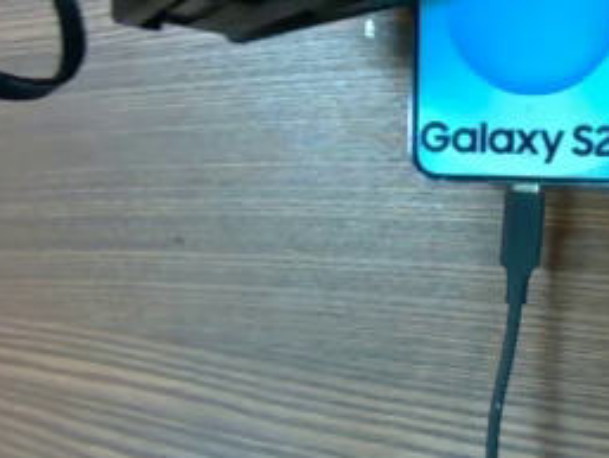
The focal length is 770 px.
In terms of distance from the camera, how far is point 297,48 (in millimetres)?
286

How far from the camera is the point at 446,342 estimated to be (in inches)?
10.20

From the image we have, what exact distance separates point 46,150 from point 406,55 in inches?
7.09

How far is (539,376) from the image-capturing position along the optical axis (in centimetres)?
24.0

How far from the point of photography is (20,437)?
396 mm

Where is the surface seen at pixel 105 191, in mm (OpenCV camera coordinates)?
(-80, -15, 348)

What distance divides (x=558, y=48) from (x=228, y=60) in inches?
5.17

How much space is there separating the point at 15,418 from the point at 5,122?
0.139 m

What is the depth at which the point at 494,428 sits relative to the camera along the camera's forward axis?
0.816ft

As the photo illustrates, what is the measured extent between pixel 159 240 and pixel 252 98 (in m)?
0.074

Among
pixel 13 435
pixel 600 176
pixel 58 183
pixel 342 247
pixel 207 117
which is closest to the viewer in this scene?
pixel 600 176

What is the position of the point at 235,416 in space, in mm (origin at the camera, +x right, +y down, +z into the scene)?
(-26, 76, 317)

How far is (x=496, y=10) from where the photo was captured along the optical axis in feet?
0.757

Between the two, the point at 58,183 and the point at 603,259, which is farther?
the point at 58,183

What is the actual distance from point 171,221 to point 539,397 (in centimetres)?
16.5

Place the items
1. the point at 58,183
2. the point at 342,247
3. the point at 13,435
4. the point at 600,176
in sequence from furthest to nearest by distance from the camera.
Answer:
the point at 13,435 → the point at 58,183 → the point at 342,247 → the point at 600,176

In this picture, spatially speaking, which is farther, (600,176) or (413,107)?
(413,107)

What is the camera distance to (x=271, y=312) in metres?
0.302

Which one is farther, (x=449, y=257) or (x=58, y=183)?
(x=58, y=183)

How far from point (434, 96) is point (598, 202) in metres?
0.061

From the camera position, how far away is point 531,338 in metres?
0.241

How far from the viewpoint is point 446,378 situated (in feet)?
0.853

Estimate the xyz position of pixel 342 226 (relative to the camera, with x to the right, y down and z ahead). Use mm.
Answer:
(15, -1, 281)
